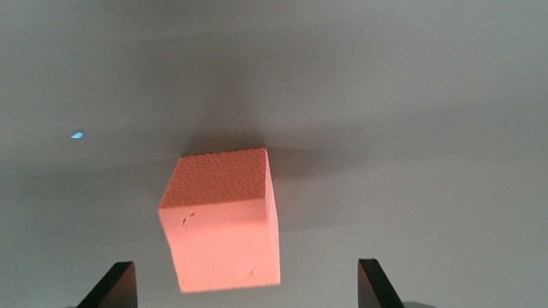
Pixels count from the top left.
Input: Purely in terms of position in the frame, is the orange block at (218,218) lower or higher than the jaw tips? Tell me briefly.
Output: The orange block at (218,218) is higher in the frame.
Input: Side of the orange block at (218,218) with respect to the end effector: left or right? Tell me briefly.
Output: Hmm, left.
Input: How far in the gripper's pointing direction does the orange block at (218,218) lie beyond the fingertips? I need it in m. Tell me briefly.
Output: Still 0.045 metres.
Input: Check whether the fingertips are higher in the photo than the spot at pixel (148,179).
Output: No.
